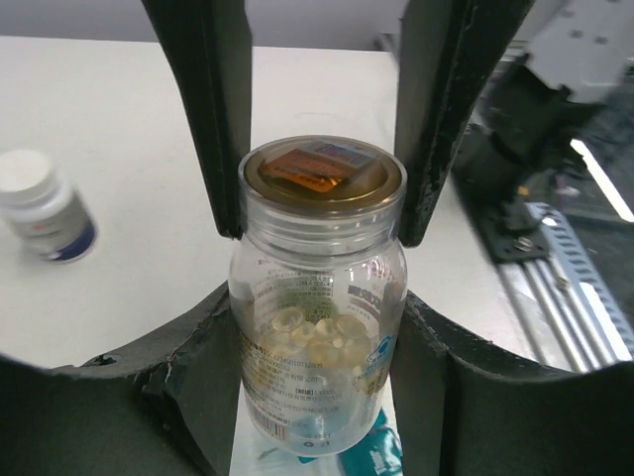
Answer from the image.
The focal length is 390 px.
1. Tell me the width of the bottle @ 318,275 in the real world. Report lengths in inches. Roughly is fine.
2
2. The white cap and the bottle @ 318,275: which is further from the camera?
white cap
